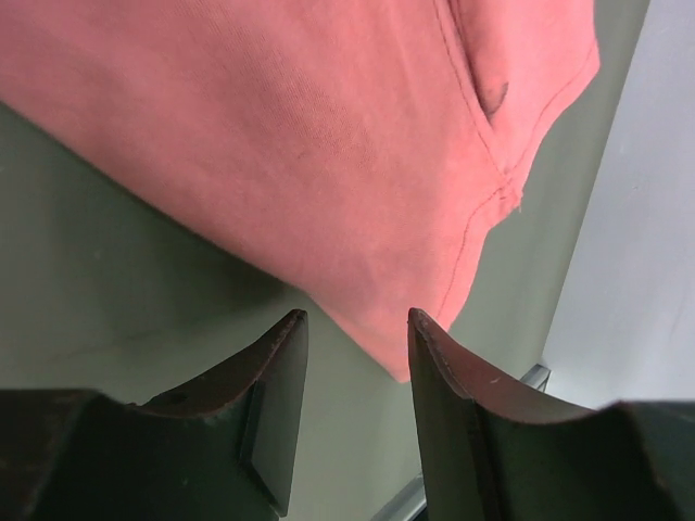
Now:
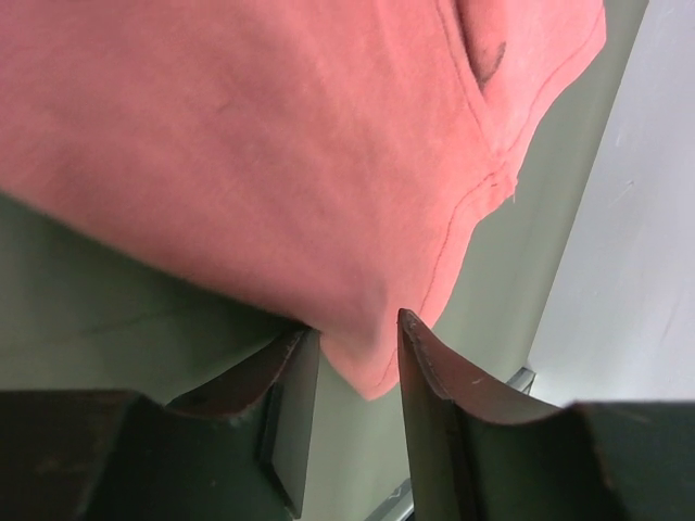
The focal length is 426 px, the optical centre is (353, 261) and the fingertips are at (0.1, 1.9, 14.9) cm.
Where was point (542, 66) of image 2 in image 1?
[542, 94]
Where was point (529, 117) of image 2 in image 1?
[532, 137]
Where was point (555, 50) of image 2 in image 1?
[553, 79]
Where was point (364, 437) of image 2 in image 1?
[392, 422]
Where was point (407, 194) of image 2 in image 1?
[428, 209]
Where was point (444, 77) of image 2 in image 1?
[458, 114]
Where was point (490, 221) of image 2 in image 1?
[500, 228]
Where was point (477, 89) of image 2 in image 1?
[485, 121]
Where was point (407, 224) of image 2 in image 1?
[429, 233]
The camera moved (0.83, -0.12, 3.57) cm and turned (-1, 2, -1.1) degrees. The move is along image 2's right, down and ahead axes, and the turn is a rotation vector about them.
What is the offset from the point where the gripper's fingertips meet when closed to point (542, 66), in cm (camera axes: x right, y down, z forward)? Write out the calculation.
In image 1: (542, 94)
Lens distortion: small
Corrected for the turn = (542, 94) rotated by (1, -2, 1.1) degrees = (529, 91)
Shift in y = 91 − 66 = 25 px
Pixels from centre = 91 − 261 = -170 px
Depth = (focal length × move down − pixels from centre × move ahead) ÷ shift = (426 × (-0.12) − (-170) × 3.57) ÷ 25 = (-51.12 − (-606.9)) ÷ 25 = 555.78 ÷ 25 = 22.2 cm
Right of the camera ≈ 10.0 cm
Down from the camera ≈ -10.3 cm
Offset = (right, down, depth) − fingertips = (10.0, -10.3, 22.2) − (0.1, 1.9, 14.9) = (9.9, -12.2, 7.3) cm
Would the fingertips close on that exact spot? no
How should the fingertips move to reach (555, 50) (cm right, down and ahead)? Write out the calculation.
In image 1: (553, 79)
Lens distortion: small
Corrected for the turn = (553, 79) rotated by (1, -2, 1.1) degrees = (540, 77)
Shift in y = 77 − 50 = 27 px
Pixels from centre = 77 − 261 = -184 px
Depth = (focal length × move down − pixels from centre × move ahead) ÷ shift = (426 × (-0.12) − (-184) × 3.57) ÷ 27 = (-51.12 − (-656.88)) ÷ 27 = 605.76 ÷ 27 = 22.4 cm
Right of the camera ≈ 10.8 cm
Down from the camera ≈ -11.3 cm
Offset = (right, down, depth) − fingertips = (10.8, -11.3, 22.4) − (0.1, 1.9, 14.9) = (10.7, -13.2, 7.5) cm
Would the fingertips close on that exact spot? no
